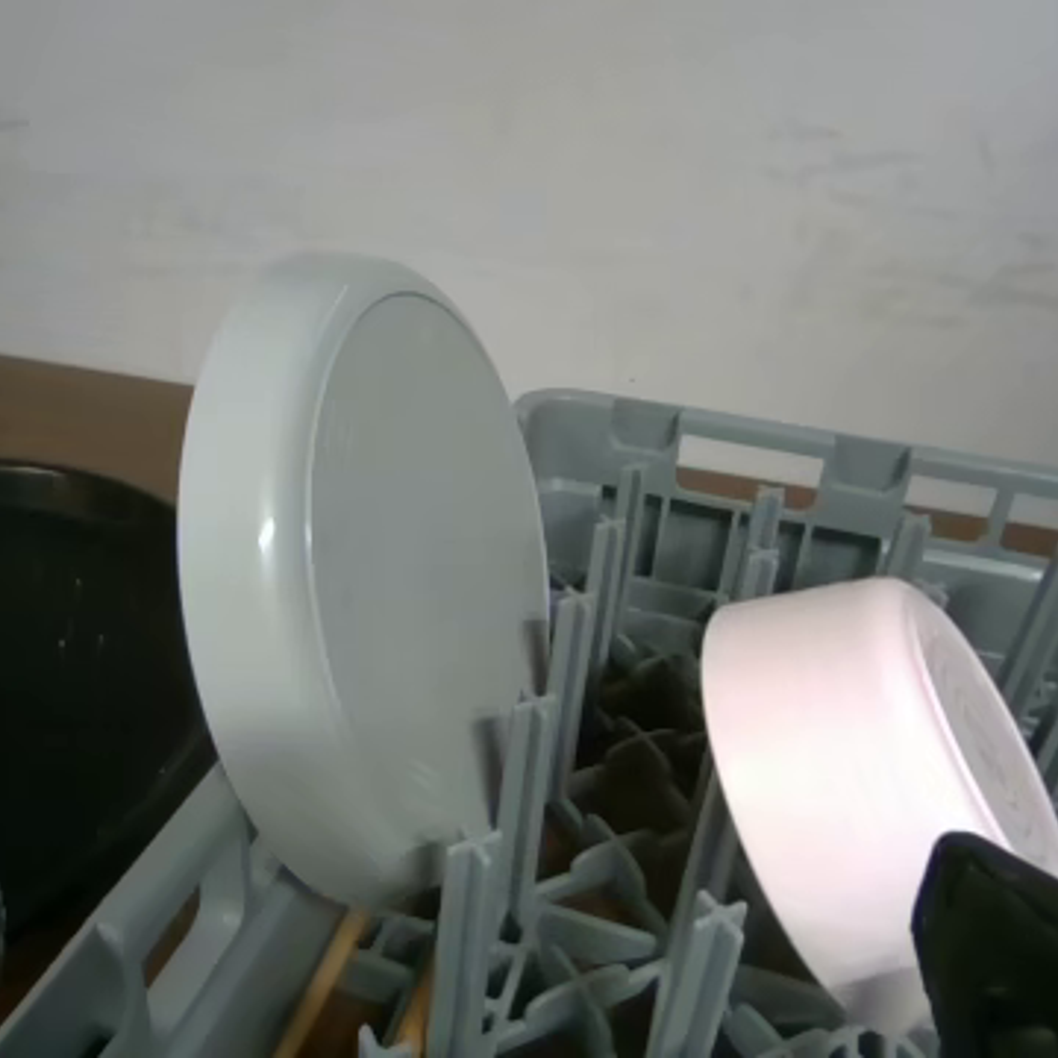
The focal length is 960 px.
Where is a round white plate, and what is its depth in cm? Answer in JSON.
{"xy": [357, 489], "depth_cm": 22.2}
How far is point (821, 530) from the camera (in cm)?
41.5
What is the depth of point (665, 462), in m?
0.423
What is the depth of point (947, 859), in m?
0.090
